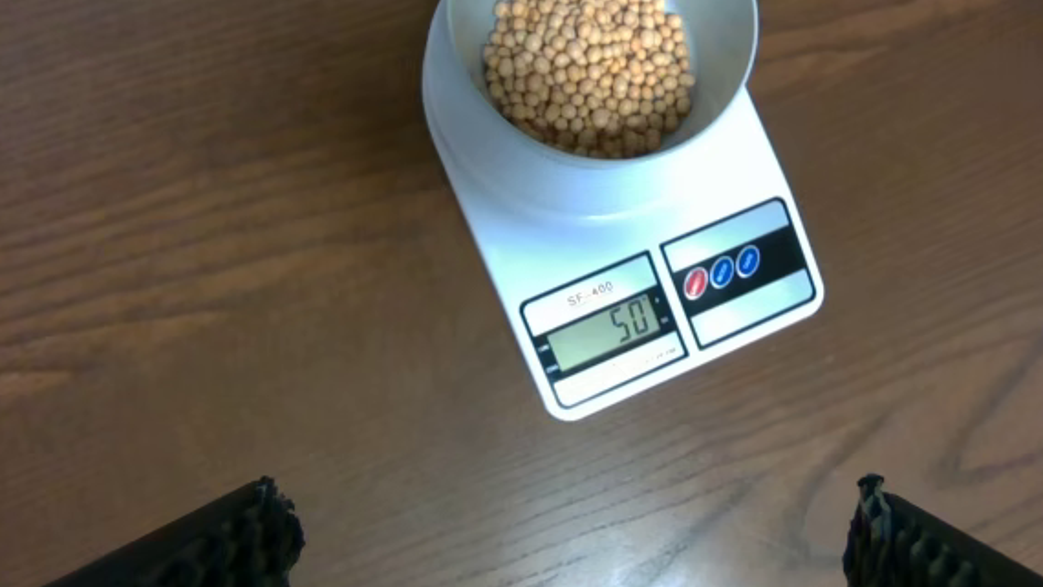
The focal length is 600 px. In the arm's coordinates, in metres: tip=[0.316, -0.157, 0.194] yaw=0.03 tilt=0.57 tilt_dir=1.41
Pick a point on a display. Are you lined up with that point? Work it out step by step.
Display: pixel (623, 322)
Going straight down, the gripper lands at: (527, 423)
Error right in the image ≈ 0.045 m
Error up in the image ≈ 0.050 m
Image right, in the arm's axes = (cos(yaw), sin(yaw)) = (cos(0.03), sin(0.03)) = (1.000, 0.030)
Image up, in the arm's axes = (-sin(yaw), cos(yaw)) = (-0.030, 1.000)
Move = error right · image right + error up · image up = 0.045 · (1.000, 0.030) + 0.050 · (-0.030, 1.000) = (0.043, 0.051) m
Target = tip + move = (0.316, -0.157) + (0.043, 0.051) = (0.359, -0.106) m
Distance to move = √(0.043² + 0.051²) = 0.067 m
Lined up (within 0.02 m)? 0.067 ≥ 0.02, so no
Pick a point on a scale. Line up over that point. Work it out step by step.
Scale: pixel (648, 253)
Going straight down, the gripper lands at: (527, 423)
Error right in the image ≈ 0.056 m
Error up in the image ≈ 0.082 m
Image right, in the arm's axes = (cos(yaw), sin(yaw)) = (cos(0.03), sin(0.03)) = (1.000, 0.030)
Image up, in the arm's axes = (-sin(yaw), cos(yaw)) = (-0.030, 1.000)
Move = error right · image right + error up · image up = 0.056 · (1.000, 0.030) + 0.082 · (-0.030, 1.000) = (0.054, 0.084) m
Target = tip + move = (0.316, -0.157) + (0.054, 0.084) = (0.370, -0.073) m
Distance to move = √(0.054² + 0.084²) = 0.100 m
Lined up to begin with (within 0.02 m)? 0.100 ≥ 0.02, so no
